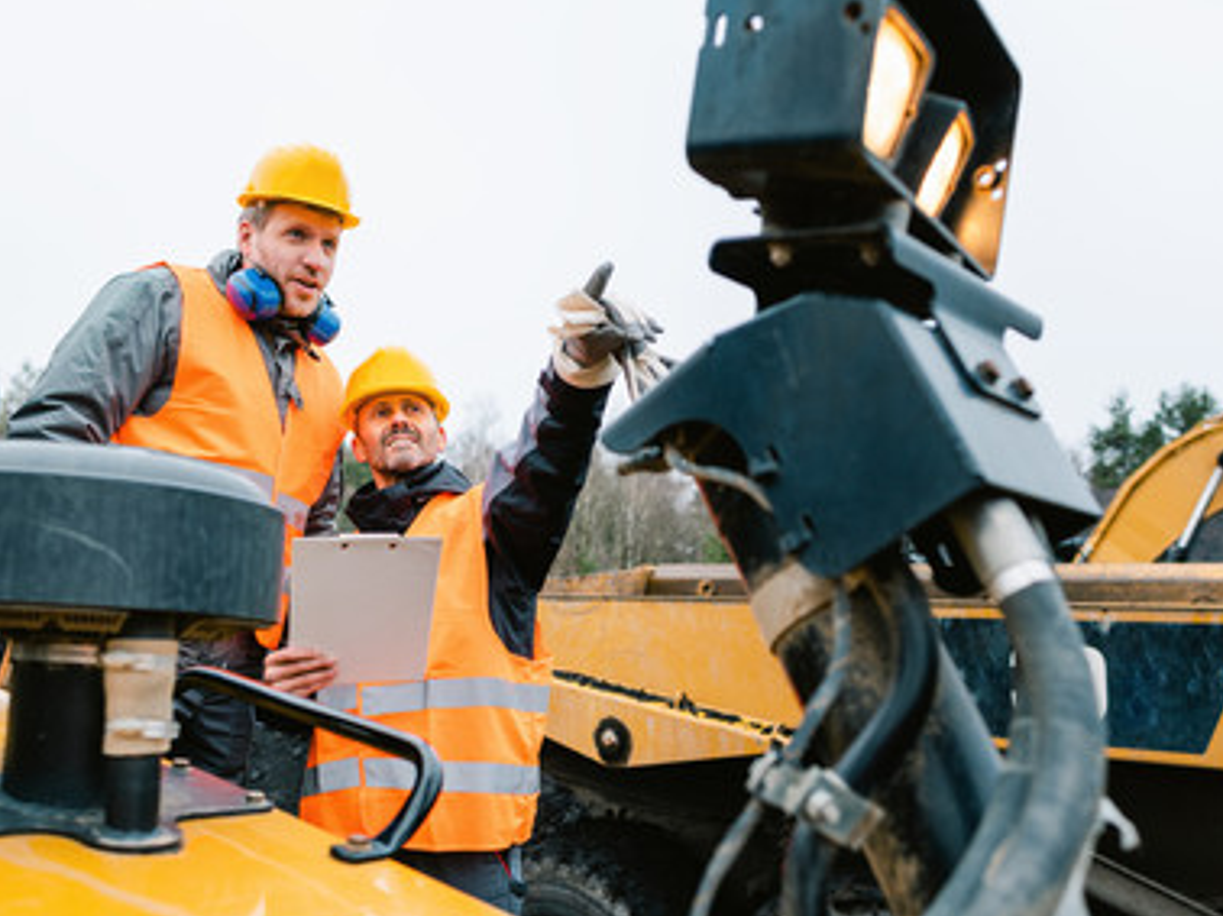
Determine whether the white paper on clipboard or the spot at column 816, row 814 is closer to the camera. the spot at column 816, row 814
What is the distance between the camera and the man wearing yellow hard hat at column 467, row 603, in metres? 3.00m
Find the depth of the ear protection headset. Give it in metres. 2.94m
Camera-to-yellow hard hat at column 299, row 179 range, in metres? 3.04m
